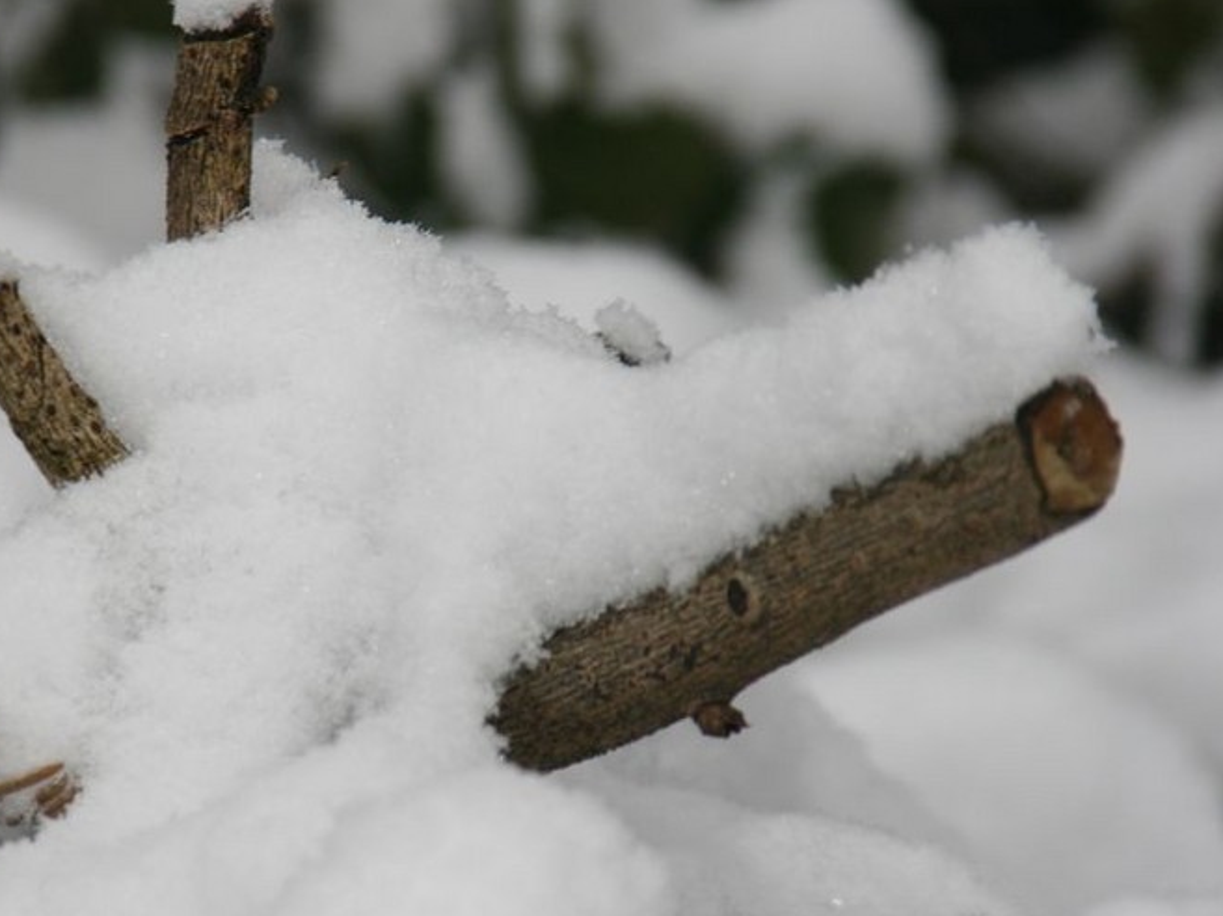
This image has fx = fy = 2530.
(1) How wide is the wooden stick at pixel (812, 581) from the gripper's point of view?
(A) 0.021 metres (B) 0.005 metres (C) 0.010 metres
Solution: (A) 0.021 metres
(2) How far from the camera would you say the wooden stick at pixel (812, 581) is?
(A) 0.835 metres (B) 0.432 metres (C) 0.224 metres
Solution: (B) 0.432 metres
